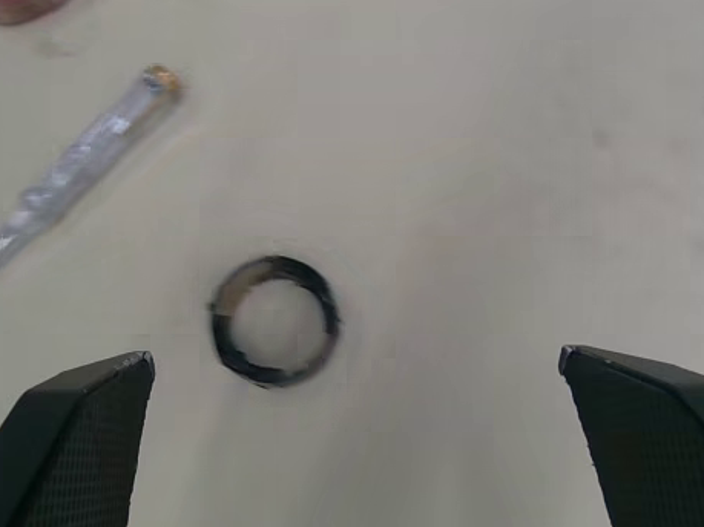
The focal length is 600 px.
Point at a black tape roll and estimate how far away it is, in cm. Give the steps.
Pixel: (264, 270)
Opposite edges: (259, 260), (290, 385)
Size in pixels = sqrt((290 - 259)^2 + (385 - 260)^2) = 129 px
Physical size ≈ 4.6 cm
Distance from the camera = focal length * physical size / size in pixels = 600 * 4.6 / 129 = 21.4 cm
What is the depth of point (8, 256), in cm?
22.9
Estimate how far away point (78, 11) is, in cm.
26.5
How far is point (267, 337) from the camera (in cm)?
20.7
